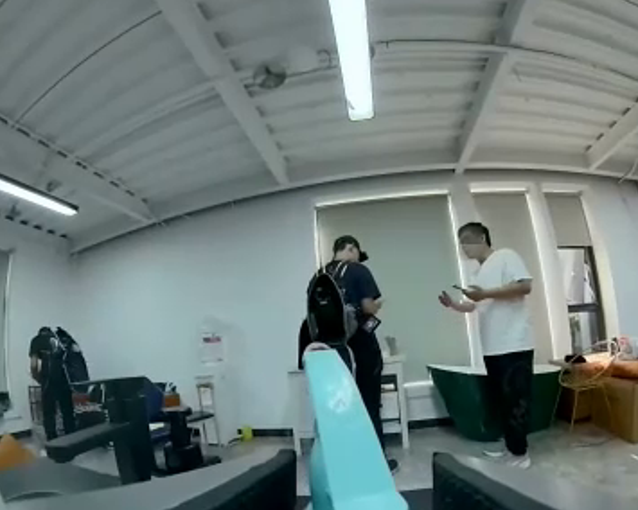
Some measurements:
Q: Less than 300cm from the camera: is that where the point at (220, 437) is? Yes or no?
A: yes
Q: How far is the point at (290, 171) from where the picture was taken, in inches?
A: 125.5
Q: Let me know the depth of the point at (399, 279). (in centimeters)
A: 290.4
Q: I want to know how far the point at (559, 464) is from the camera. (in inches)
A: 39.3
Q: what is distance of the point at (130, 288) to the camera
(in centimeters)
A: 349.6
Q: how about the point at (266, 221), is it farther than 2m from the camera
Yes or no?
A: yes
